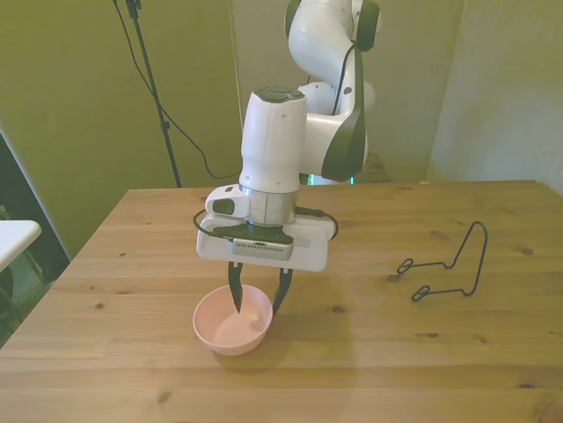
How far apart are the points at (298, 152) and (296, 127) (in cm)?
3.4
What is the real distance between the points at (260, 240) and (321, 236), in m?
0.09
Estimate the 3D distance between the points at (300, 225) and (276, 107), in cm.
16.8
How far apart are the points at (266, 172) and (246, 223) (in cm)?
9.1
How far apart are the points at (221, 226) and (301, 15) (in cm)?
39.8
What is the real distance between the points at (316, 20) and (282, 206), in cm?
34.8
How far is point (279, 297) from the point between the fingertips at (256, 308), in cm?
5.1
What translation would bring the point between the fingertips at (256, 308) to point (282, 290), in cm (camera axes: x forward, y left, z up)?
-2.8, -4.4, 3.7
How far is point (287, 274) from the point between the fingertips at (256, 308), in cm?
9.0
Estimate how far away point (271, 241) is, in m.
0.52
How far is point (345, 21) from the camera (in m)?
0.63
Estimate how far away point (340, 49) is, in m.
0.58
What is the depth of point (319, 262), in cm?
52.0
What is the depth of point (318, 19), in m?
0.60
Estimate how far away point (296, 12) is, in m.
0.63
